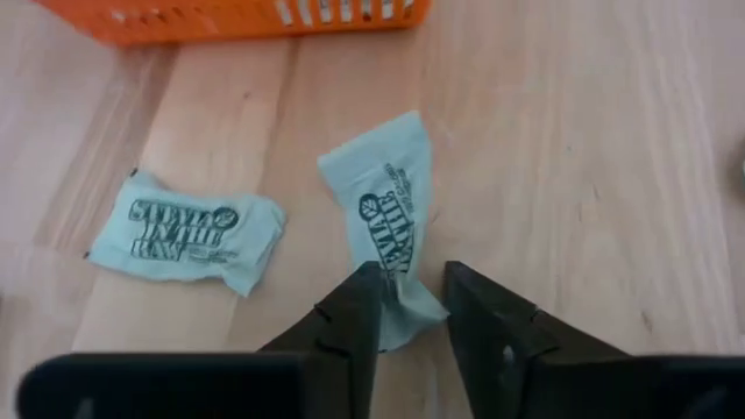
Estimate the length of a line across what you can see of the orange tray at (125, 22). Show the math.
Physical size ≈ 12.0 cm
Edge pixels: (70, 22), (419, 22)
Apparent size = 419 − 70 = 349 px
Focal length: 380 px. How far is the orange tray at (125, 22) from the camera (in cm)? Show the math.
Distance = focal length × physical size / apparent size = 380 × 12.0 / 349 = 13.1 cm
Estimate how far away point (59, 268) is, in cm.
11.7
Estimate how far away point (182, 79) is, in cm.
13.4
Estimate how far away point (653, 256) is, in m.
0.104
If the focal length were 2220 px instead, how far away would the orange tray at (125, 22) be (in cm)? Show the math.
Distance = focal length × physical size / apparent size = 2220 × 12.0 / 349 = 76.3 cm
